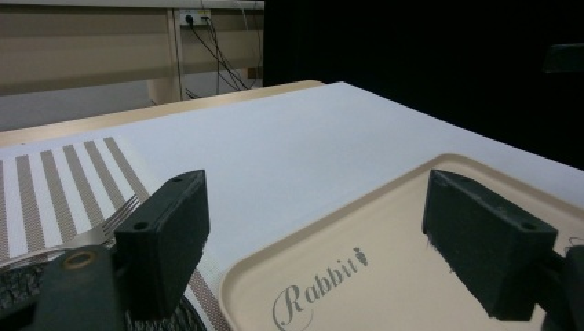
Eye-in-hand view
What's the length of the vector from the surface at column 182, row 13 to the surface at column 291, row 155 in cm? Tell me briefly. It comes to 81.9 cm.
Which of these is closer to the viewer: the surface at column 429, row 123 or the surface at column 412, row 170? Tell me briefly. The surface at column 412, row 170 is nearer the lens.
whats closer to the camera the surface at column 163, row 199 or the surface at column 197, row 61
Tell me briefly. The nearer one is the surface at column 163, row 199.
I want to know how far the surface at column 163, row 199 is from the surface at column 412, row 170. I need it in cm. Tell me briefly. That's roughly 35.3 cm.
